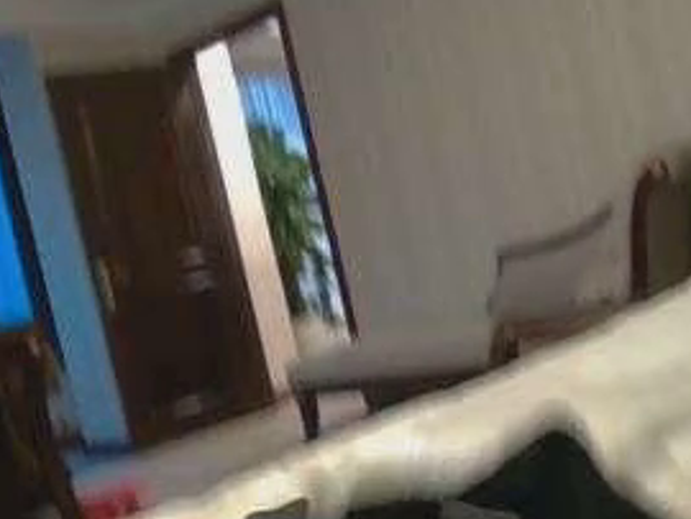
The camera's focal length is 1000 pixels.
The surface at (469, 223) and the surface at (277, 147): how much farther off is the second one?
Around 98 cm deeper.
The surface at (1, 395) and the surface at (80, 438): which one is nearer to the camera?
Going with the surface at (1, 395).
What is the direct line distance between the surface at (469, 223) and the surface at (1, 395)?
The distance is about 210 cm.
